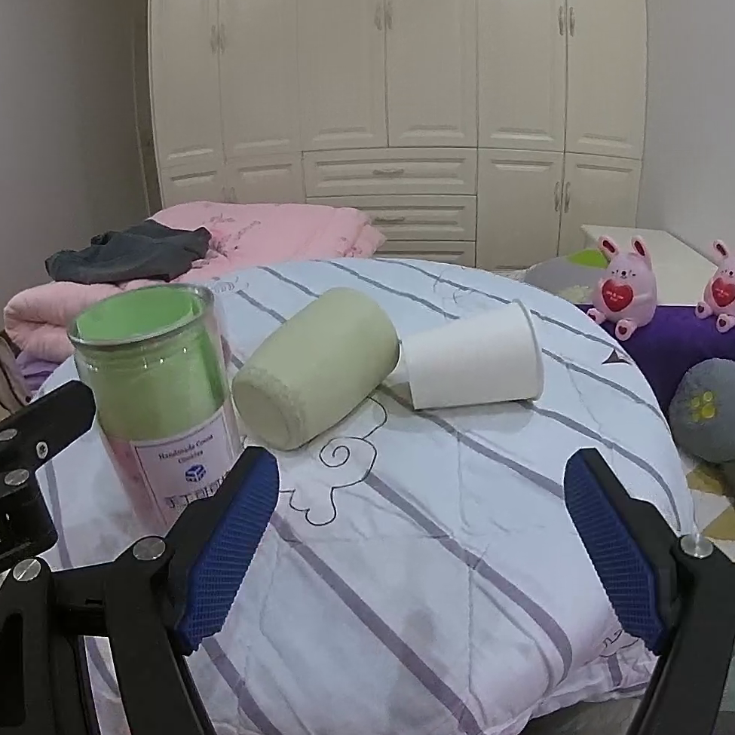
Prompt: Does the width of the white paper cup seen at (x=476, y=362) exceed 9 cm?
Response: No.

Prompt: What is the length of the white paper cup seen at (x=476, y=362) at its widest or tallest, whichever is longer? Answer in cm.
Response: It comes to about 9.1 cm.

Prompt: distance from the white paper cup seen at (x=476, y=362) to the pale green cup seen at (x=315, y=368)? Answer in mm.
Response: Approximately 101 mm.

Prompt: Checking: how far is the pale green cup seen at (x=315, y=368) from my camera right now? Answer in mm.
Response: Somewhere near 274 mm.

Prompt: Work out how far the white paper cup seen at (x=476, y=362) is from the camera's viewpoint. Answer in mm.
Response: Roughly 296 mm from the viewpoint.

